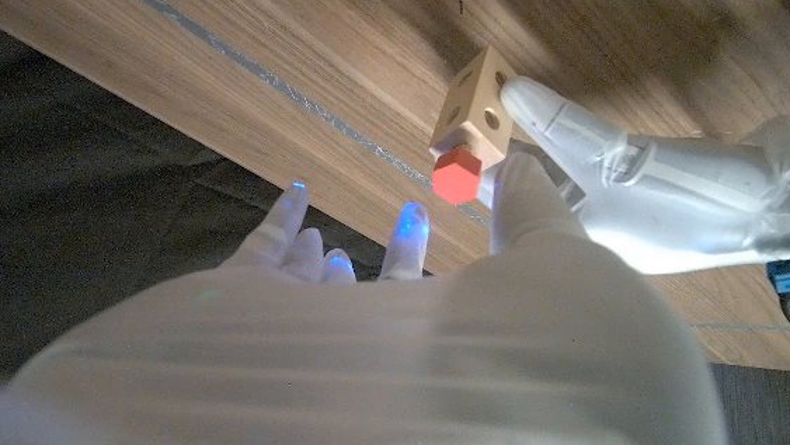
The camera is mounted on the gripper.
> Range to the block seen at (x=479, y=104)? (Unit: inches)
Approximately 5.8 in.
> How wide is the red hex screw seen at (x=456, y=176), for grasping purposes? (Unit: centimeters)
Approximately 2.2 cm.
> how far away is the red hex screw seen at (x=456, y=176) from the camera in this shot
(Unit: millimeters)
About 149 mm from the camera.
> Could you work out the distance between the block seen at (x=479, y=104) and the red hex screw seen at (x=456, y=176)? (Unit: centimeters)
~3.3 cm
